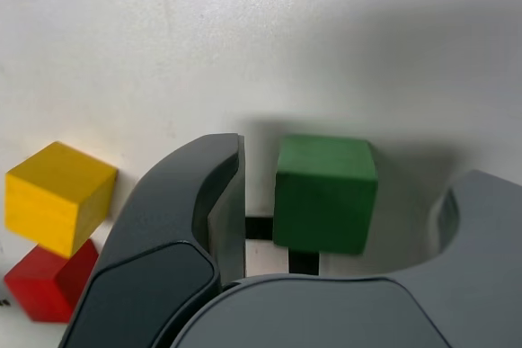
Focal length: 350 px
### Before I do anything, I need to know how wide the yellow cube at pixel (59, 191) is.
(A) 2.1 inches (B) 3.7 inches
A

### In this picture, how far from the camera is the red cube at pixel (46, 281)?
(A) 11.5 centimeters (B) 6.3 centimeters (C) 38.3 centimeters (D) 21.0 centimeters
D

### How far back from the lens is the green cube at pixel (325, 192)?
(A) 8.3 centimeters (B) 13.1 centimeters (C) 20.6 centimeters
B

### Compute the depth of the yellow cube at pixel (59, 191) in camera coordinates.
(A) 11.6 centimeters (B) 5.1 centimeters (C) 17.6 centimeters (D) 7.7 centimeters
C

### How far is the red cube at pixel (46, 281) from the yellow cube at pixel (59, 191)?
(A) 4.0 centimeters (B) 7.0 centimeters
B

